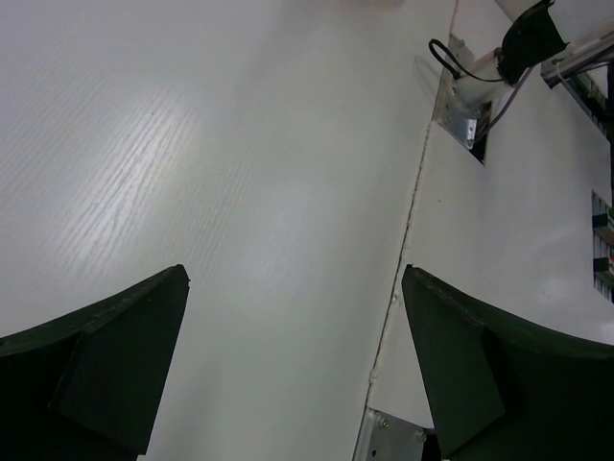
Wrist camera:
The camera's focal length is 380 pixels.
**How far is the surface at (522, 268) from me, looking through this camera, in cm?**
61.0 cm

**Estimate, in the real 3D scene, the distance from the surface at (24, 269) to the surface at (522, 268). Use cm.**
65.0 cm

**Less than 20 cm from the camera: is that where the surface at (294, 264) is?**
No

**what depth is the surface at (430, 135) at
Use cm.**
55.1 cm

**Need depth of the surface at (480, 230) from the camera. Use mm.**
568 mm

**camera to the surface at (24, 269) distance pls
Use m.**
0.262 m

